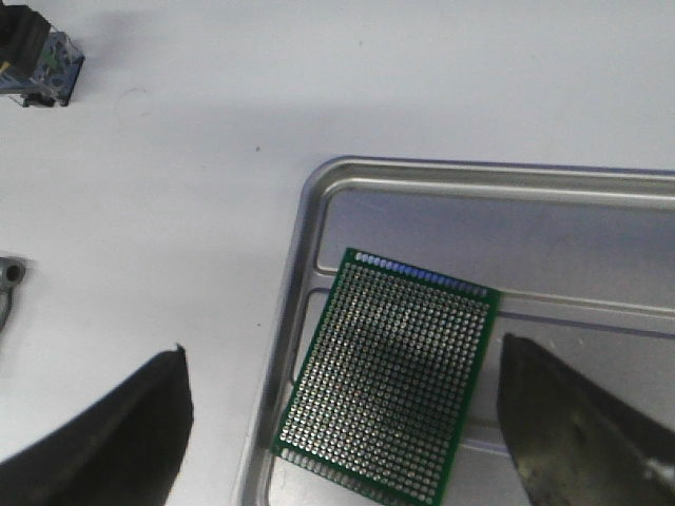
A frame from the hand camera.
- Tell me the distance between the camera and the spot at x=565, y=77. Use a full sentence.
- The spot at x=565, y=77 sits 8.5 inches from the camera.
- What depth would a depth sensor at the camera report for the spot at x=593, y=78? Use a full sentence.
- The spot at x=593, y=78 has a depth from the camera of 8.4 inches.
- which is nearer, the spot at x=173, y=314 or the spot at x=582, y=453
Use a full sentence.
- Checking the spot at x=173, y=314 against the spot at x=582, y=453, the one with less depth is the spot at x=582, y=453.
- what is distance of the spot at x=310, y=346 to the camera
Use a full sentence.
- From where the picture was taken, the spot at x=310, y=346 is about 7.8 inches away.
